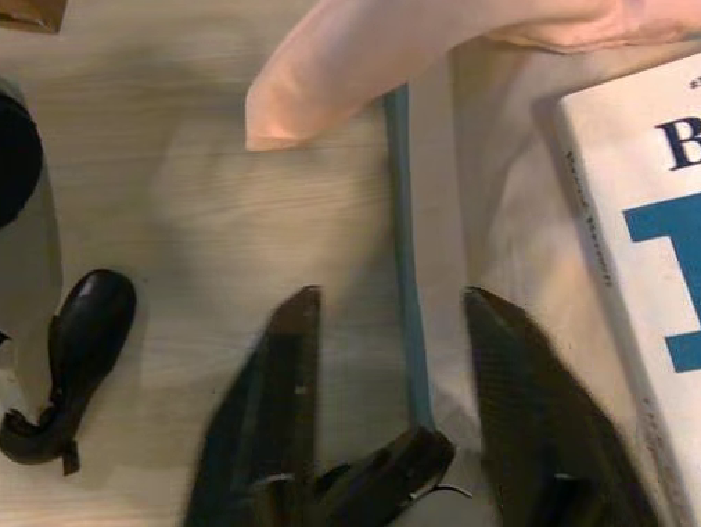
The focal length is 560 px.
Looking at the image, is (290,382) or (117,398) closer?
(290,382)

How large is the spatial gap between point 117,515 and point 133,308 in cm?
20.9

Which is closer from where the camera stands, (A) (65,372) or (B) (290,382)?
(B) (290,382)

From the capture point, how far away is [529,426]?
7.9 cm

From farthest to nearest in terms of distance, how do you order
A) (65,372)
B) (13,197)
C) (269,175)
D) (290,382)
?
(269,175) → (65,372) → (13,197) → (290,382)

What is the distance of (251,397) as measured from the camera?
80mm

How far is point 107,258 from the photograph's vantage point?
0.638 metres

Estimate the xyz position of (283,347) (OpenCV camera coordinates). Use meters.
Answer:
(-0.011, 0.013, 0.090)

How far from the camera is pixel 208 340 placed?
62.7cm

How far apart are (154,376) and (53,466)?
0.423 ft

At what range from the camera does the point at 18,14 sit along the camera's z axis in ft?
2.062

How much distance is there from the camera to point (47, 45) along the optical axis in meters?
0.667

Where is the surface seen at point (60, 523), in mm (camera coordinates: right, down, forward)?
(-296, 264, 587)

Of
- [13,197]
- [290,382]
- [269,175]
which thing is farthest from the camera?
[269,175]

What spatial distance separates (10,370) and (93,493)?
0.235 m

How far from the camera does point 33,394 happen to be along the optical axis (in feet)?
1.576

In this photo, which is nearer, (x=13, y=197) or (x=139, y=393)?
(x=13, y=197)

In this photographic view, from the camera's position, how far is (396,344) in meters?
0.629

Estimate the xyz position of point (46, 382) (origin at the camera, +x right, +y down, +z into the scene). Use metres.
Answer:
(-0.263, 0.102, 0.491)

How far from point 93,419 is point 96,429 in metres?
0.010

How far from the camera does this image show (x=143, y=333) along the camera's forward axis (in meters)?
0.626

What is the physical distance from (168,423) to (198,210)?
0.237 m
